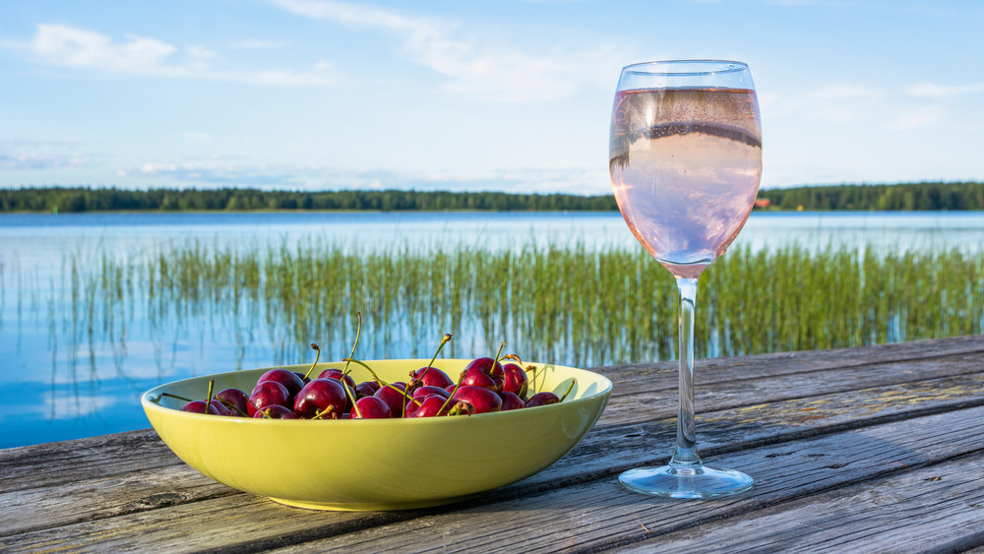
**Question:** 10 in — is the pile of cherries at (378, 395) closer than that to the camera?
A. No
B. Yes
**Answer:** A

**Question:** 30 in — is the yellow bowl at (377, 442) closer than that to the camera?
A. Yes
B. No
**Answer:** A

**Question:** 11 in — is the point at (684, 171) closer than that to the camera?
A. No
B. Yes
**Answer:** A

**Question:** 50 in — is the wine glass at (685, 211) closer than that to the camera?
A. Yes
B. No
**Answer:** A

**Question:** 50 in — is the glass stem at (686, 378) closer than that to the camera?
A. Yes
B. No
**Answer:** A

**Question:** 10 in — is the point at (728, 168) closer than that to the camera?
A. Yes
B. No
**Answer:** B

